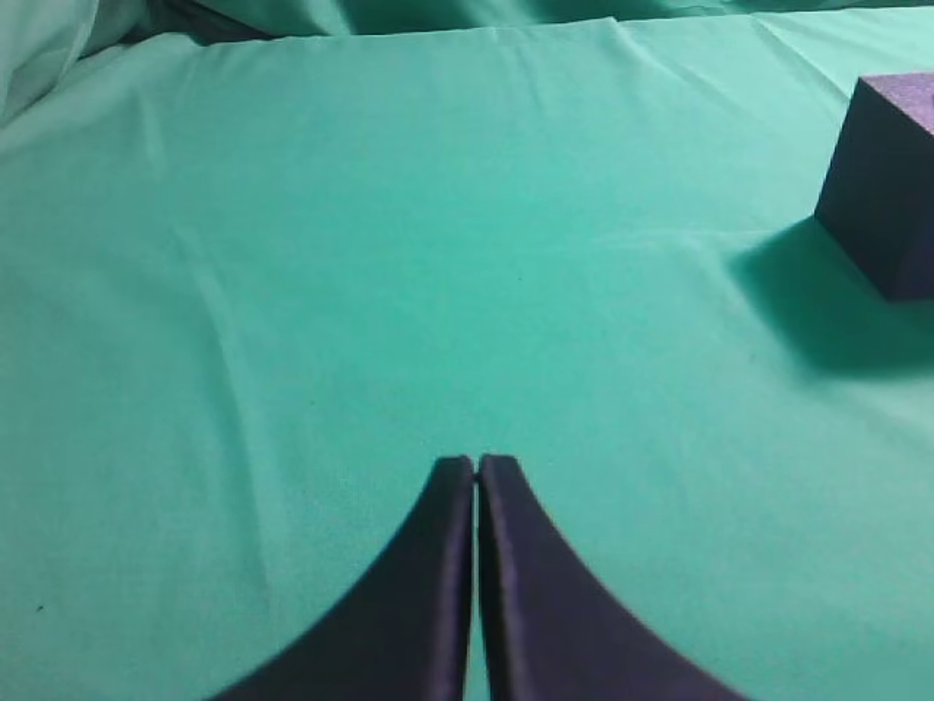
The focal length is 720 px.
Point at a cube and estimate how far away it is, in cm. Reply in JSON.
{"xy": [886, 175], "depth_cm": 33.0}
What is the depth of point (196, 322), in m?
0.358
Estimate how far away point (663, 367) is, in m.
0.313
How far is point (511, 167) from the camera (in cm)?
45.1
